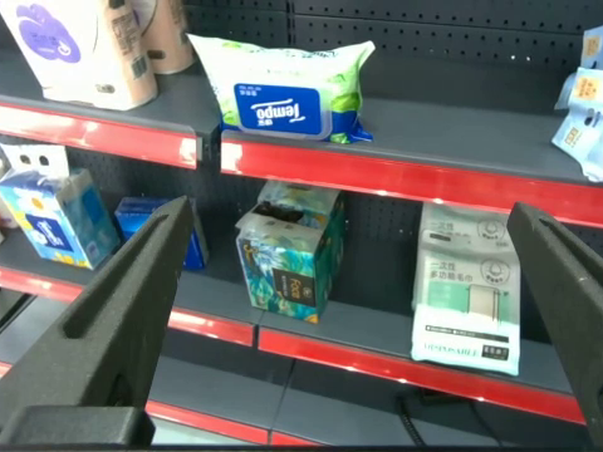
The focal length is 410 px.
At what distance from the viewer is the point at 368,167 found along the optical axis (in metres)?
0.448

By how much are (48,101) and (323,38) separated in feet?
1.336

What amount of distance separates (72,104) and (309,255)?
37.5cm

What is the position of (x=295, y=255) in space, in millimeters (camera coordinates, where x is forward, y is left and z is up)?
(630, 6, -45)

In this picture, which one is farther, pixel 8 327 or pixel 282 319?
pixel 8 327

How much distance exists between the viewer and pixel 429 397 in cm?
95.9

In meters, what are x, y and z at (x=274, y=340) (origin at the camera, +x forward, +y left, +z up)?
(0.730, 0.045, -0.204)

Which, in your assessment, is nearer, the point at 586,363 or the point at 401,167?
the point at 586,363

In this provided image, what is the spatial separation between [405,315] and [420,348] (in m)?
0.092

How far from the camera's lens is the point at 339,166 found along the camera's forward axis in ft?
1.496

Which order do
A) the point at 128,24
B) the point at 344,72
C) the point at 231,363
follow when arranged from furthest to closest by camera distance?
the point at 231,363, the point at 128,24, the point at 344,72

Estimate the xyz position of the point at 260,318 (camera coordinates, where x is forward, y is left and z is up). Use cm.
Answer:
(75.1, 7.1, -16.8)

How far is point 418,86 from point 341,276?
1.279 feet

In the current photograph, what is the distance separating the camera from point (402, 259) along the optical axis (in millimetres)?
835

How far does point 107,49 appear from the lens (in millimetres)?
489

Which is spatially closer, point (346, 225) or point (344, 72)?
point (344, 72)

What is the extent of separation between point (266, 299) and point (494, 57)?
537 mm

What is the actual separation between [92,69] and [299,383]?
0.801 metres

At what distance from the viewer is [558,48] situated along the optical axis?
1.866 feet

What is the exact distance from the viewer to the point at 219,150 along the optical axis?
508mm

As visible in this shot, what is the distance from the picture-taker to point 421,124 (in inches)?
19.17

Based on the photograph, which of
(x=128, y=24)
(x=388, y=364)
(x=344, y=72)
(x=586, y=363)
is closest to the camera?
(x=586, y=363)

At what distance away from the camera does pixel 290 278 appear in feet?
2.195
